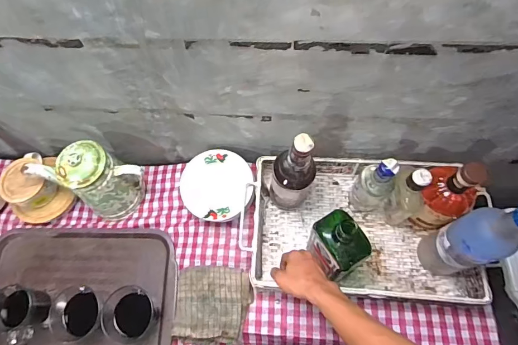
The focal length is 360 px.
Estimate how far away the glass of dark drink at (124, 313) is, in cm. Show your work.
Edges: (128, 286), (128, 341)
Physical size ~ 10.6 cm
Size in pixels = 341 - 286 = 55 px
Distance from the camera = focal length * physical size / size in pixels = 360 * 10.6 / 55 = 69.4 cm
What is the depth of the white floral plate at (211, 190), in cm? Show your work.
Edges: (179, 184), (253, 184)
Physical size ~ 15.4 cm
Size in pixels = 253 - 179 = 74 px
Distance from the camera = focal length * physical size / size in pixels = 360 * 15.4 / 74 = 74.9 cm
